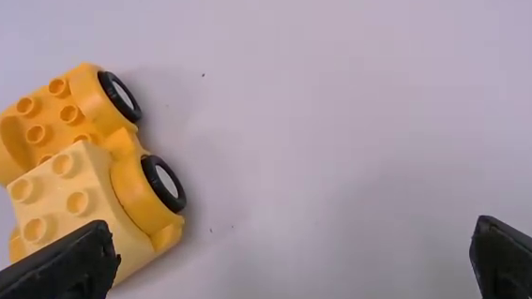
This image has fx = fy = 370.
In the photo, the pale yellow block is found to the left of the gripper.
The forward distance from the fingertips along the gripper's axis to the pale yellow block is three centimetres.
